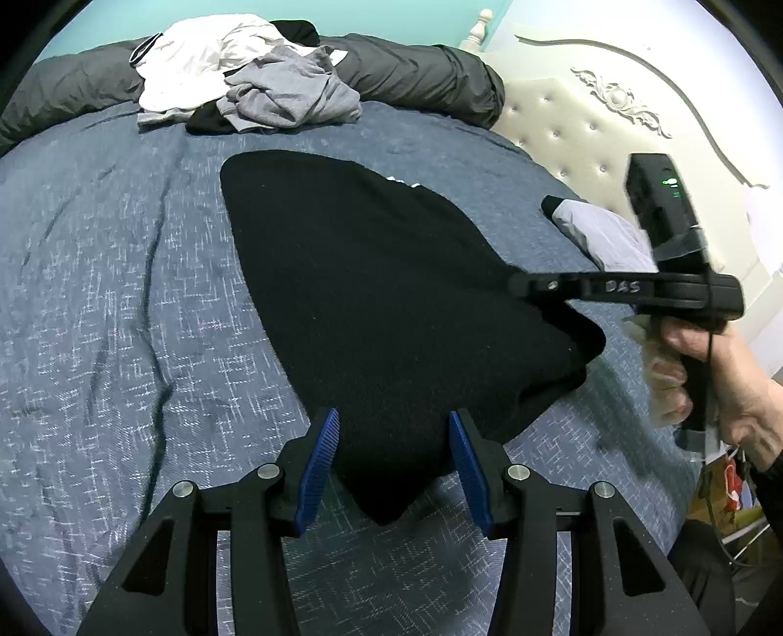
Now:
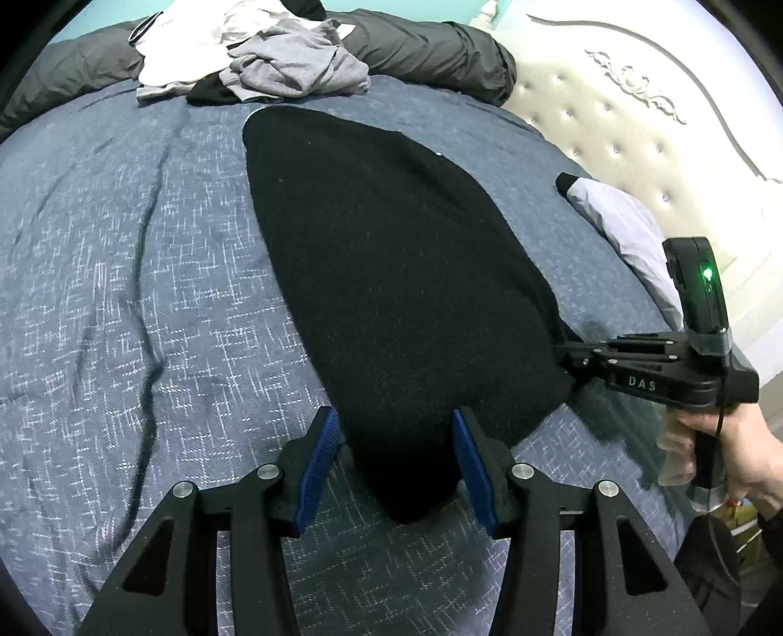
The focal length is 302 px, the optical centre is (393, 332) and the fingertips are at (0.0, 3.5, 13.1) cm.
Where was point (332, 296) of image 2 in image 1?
[317, 331]
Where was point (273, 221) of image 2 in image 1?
[253, 262]
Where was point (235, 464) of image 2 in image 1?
[236, 474]
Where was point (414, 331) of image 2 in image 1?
[401, 349]
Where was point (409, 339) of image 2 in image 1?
[397, 356]
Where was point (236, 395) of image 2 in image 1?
[237, 415]
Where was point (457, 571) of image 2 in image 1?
[438, 574]
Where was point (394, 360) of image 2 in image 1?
[383, 373]
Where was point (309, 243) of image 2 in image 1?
[291, 282]
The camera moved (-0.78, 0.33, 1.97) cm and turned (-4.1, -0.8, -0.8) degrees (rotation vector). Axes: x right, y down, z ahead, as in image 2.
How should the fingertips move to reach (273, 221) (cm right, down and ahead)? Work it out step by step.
In image 1: (253, 262)
Lens distortion: too large to triangulate
Depth by eye ~ 17.0 cm
Right of the camera ~ -7.5 cm
Down from the camera ~ -7.0 cm
Offset = (right, down, depth) - fingertips = (-7.5, -7.0, 17.0) - (0.0, 3.5, 13.1) = (-7.5, -10.5, 3.9) cm
Between the fingers? no
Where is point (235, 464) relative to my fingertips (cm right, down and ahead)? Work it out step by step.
In image 1: (236, 474)
Lens distortion: too large to triangulate
Depth by eye ~ 11.7 cm
Right of the camera ~ -7.3 cm
Down from the camera ~ 6.1 cm
Offset = (right, down, depth) - fingertips = (-7.3, 6.1, 11.7) - (0.0, 3.5, 13.1) = (-7.3, 2.6, -1.4) cm
Between the fingers? no
